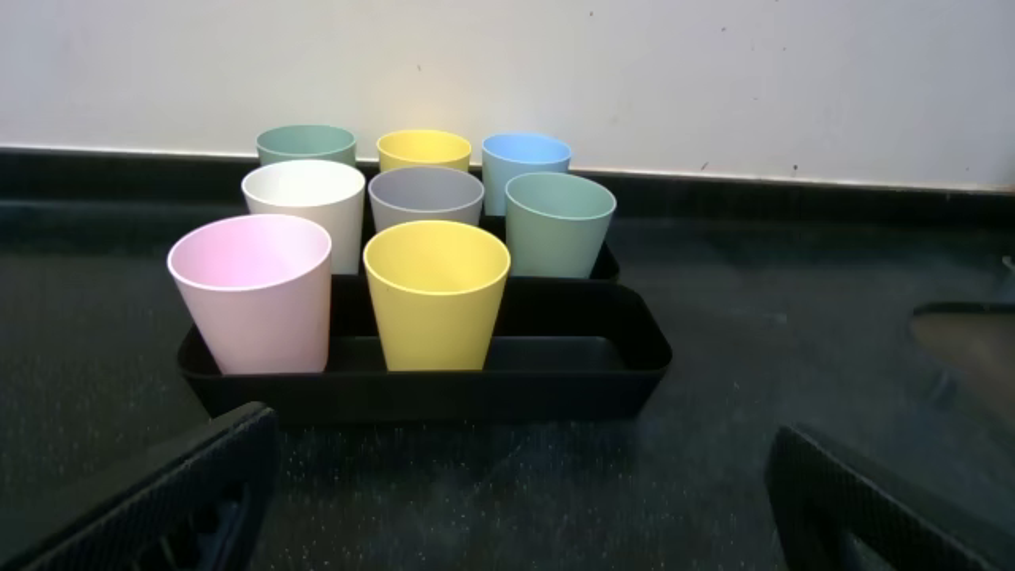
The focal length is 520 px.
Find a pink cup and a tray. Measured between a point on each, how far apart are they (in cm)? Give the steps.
Pink cup: pixel (252, 292), depth ≈ 23.2 cm
Tray: pixel (474, 390), depth ≈ 27.2 cm
Gap in the image plane ≈ 11.2 cm
Depth gap = 27.2 - 23.2 = 4.0 cm
Total distance = √(gap in the image plane² + depth gap²) = √(11.2² + 4.0²) = 11.9 cm
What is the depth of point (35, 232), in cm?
41.7
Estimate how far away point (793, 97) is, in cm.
47.6
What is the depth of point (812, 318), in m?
0.404
